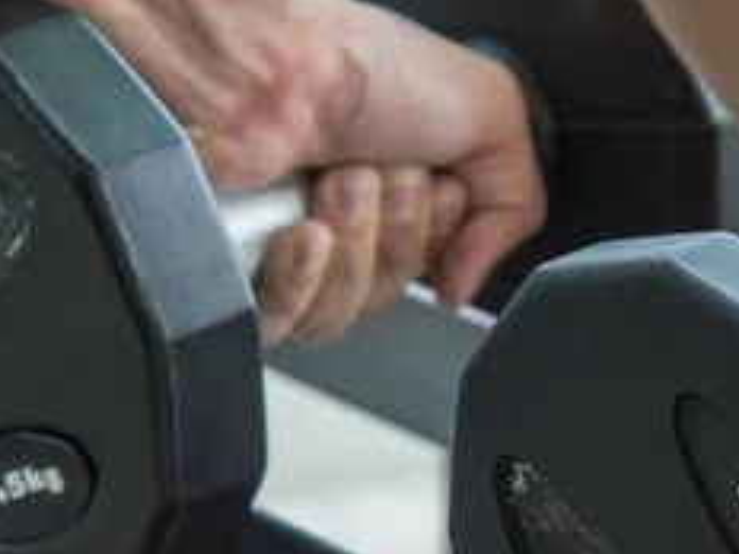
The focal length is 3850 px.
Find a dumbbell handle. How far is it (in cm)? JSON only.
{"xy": [291, 192], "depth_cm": 100.4}
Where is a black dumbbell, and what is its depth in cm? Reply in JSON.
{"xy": [109, 243], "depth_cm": 85.3}
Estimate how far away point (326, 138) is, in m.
1.01
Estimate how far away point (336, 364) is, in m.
1.05
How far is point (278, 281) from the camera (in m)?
0.97
